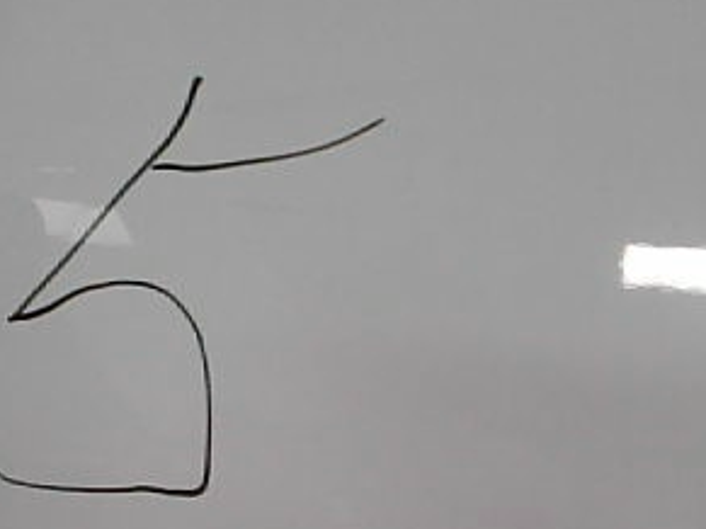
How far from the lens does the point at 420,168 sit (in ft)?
1.265

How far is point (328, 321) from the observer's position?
392mm

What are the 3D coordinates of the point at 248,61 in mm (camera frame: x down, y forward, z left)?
(-67, 406, 35)

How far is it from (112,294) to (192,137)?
0.061m

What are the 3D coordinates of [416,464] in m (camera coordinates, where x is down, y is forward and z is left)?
(0.064, 0.380, -0.020)

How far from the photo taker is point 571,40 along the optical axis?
1.228 feet

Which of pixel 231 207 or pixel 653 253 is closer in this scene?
pixel 653 253

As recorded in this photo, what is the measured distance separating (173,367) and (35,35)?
129mm

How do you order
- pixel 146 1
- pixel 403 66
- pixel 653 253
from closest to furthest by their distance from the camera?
1. pixel 653 253
2. pixel 403 66
3. pixel 146 1

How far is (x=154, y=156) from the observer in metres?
0.414

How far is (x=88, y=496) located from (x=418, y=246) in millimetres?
146

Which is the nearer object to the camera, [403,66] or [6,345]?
[403,66]

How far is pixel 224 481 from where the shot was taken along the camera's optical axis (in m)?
0.398

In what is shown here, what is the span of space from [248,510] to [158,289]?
8.2 cm

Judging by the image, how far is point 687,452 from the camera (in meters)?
0.356

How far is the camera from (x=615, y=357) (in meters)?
0.364

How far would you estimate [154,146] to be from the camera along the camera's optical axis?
414 mm

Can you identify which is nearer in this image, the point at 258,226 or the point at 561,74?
the point at 561,74

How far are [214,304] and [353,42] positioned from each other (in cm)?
9.7

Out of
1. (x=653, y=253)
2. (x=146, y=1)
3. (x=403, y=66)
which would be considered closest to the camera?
(x=653, y=253)

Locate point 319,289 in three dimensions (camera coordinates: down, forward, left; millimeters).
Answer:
(8, 393, 11)

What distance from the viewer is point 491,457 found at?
373 mm

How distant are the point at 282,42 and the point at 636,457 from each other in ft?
0.576
